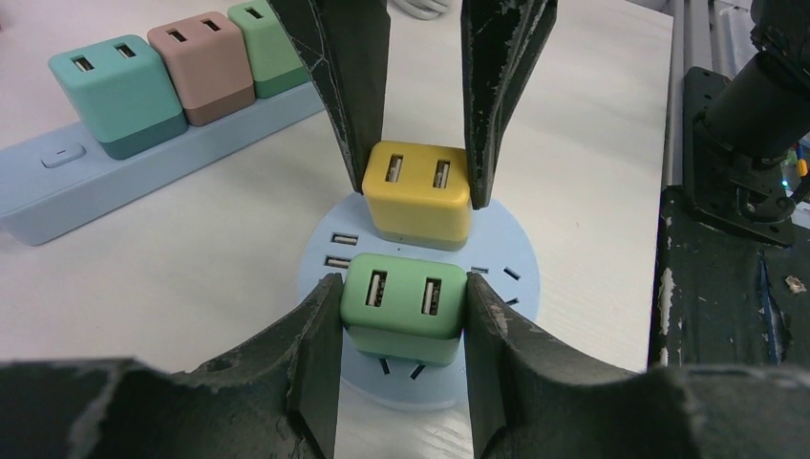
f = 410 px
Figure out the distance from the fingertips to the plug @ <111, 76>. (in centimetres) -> about 15.7 cm
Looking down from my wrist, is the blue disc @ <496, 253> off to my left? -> no
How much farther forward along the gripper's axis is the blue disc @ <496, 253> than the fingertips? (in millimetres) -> about 30 mm
